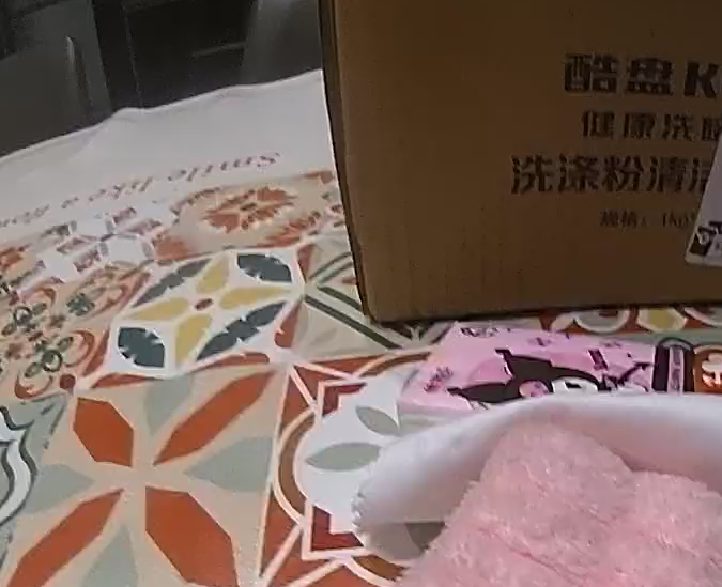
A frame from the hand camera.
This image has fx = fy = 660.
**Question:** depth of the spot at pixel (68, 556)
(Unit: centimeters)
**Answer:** Approximately 17.6 cm.

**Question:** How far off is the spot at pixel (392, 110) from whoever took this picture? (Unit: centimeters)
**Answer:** Approximately 19.6 cm.

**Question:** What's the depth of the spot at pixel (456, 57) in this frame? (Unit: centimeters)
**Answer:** Approximately 18.6 cm.

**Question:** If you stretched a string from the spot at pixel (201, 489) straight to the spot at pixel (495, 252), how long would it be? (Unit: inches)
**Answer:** Approximately 4.8 in.

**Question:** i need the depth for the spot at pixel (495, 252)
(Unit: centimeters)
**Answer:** Approximately 22.2 cm.

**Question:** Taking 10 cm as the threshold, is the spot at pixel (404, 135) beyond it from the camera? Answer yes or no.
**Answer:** Yes.

